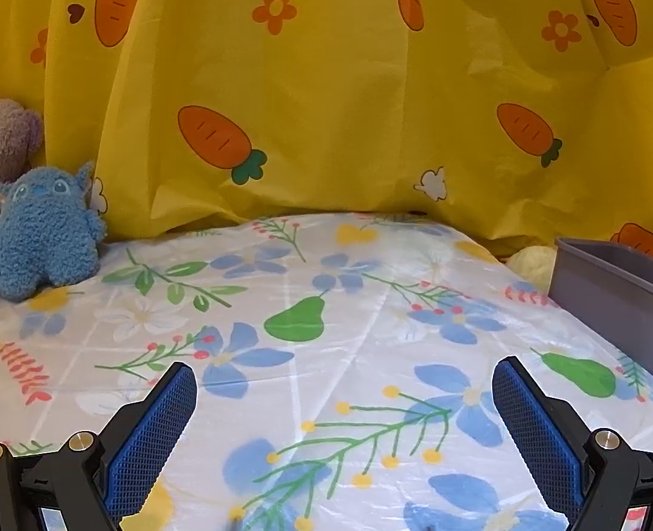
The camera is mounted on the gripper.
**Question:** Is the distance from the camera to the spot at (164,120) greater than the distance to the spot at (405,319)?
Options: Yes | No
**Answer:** Yes

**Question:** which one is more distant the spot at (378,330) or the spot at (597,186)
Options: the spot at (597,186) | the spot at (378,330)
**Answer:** the spot at (597,186)

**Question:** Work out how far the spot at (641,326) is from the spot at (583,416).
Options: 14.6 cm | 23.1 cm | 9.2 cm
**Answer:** 14.6 cm

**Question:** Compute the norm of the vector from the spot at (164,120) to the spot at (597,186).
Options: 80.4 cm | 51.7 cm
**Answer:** 80.4 cm

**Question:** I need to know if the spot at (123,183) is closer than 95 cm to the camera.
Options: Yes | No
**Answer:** Yes

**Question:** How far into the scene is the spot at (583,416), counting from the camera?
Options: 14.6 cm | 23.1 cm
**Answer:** 23.1 cm

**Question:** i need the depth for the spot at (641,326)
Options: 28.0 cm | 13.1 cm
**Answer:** 28.0 cm

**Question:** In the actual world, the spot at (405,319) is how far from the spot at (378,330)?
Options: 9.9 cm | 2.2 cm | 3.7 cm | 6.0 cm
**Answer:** 3.7 cm

